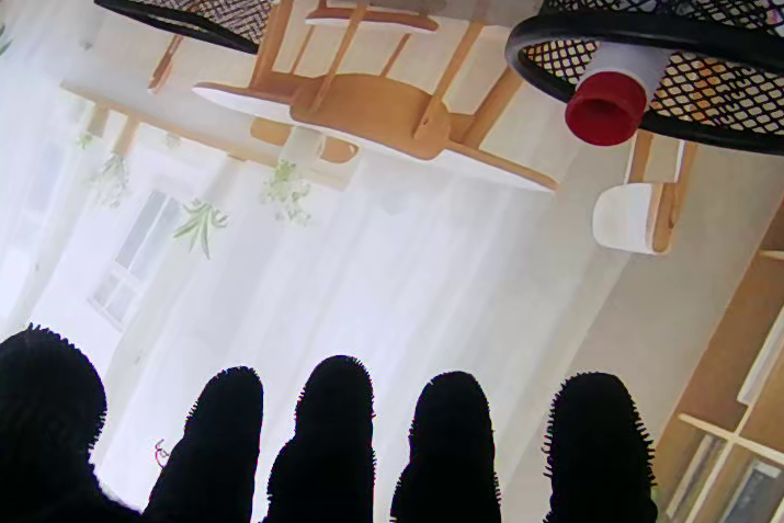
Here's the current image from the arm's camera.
What's the camera's distance to the red cap (cm)?
Roughly 12.0 centimeters

Judging by the image, how wide do you think the red cap is (cm)?
Roughly 1.4 centimeters

